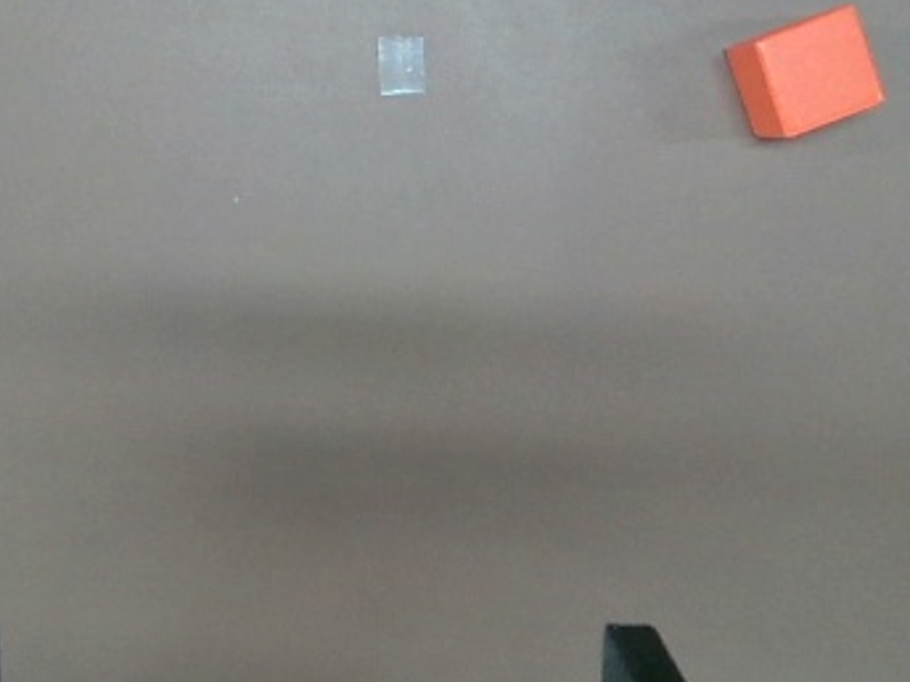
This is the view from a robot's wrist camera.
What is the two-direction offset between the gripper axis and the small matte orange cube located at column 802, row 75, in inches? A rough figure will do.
8 in right; 5 in up
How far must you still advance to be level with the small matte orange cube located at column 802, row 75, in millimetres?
330 mm
